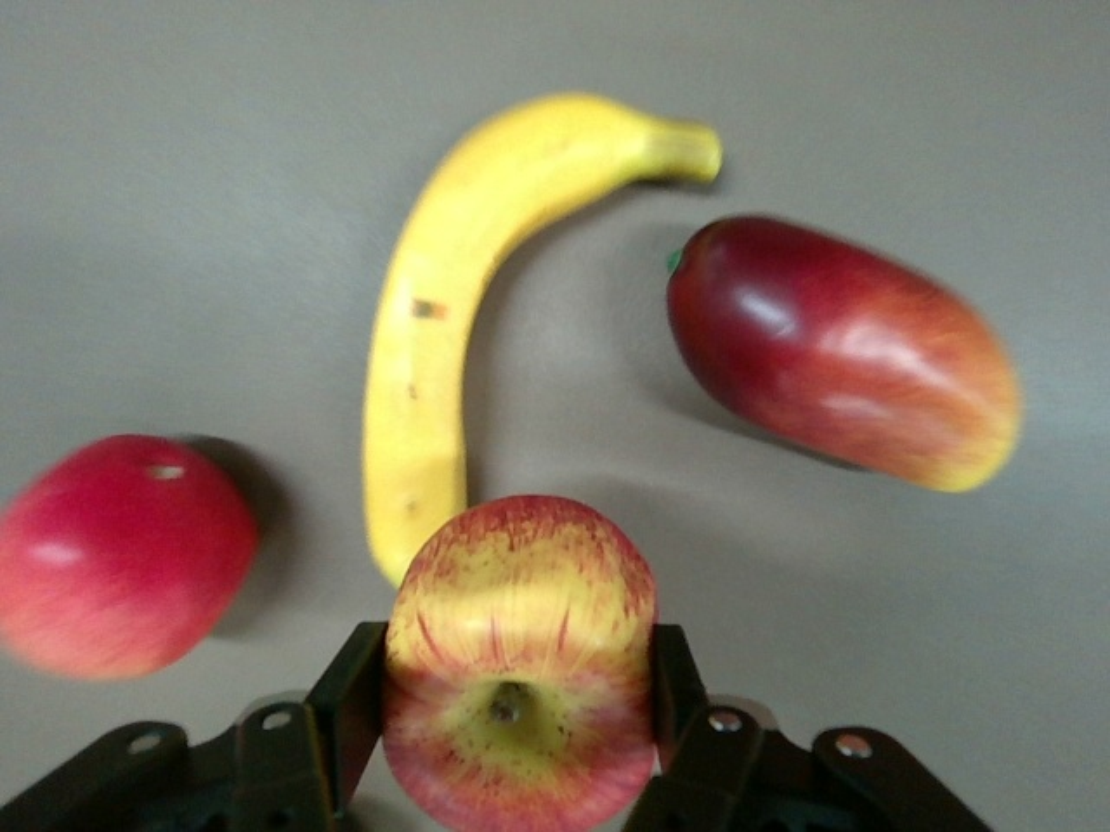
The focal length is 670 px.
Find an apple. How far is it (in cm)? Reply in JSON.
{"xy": [517, 701], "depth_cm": 14.8}
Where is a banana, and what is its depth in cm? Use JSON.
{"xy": [548, 155], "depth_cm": 21.5}
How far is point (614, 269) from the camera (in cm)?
24.6
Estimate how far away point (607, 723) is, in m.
0.140
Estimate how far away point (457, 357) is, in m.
0.221
